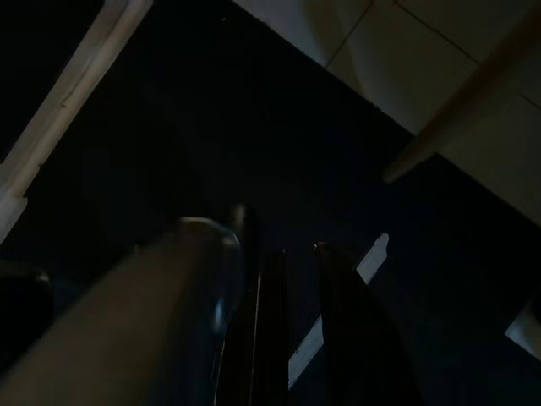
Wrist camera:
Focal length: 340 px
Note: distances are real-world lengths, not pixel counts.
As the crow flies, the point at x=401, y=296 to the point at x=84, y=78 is 71.2 cm.
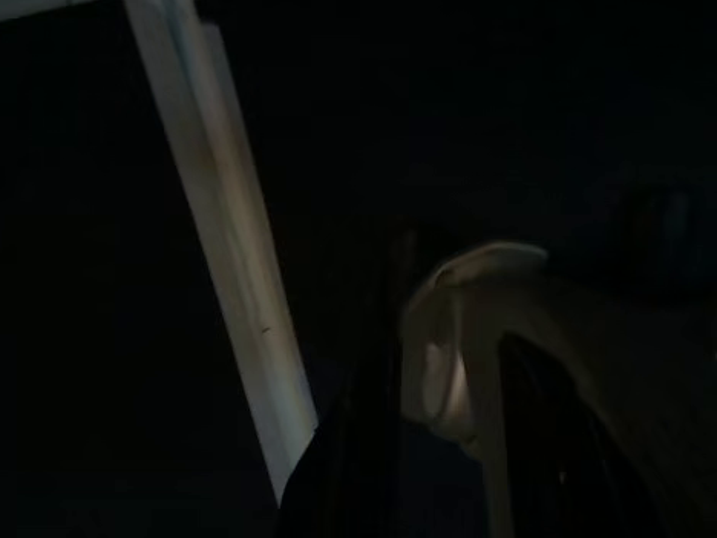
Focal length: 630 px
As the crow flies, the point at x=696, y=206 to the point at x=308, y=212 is 38.1 cm.
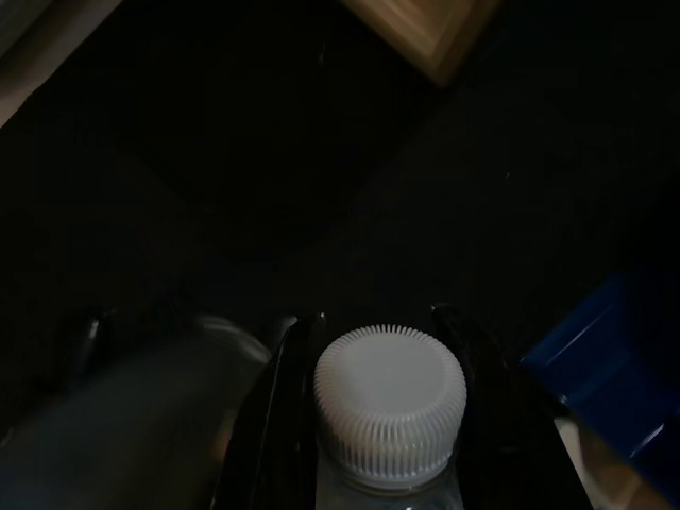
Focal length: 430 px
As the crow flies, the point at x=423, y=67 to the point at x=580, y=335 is 44.8 cm.
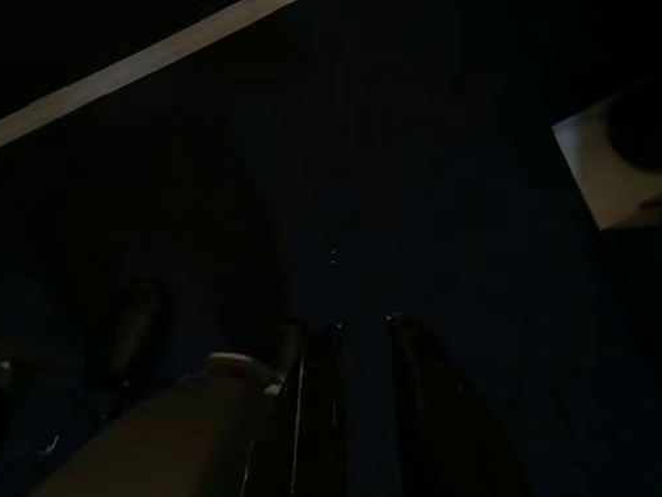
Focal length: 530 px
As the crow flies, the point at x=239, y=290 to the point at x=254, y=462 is 57.5 cm.
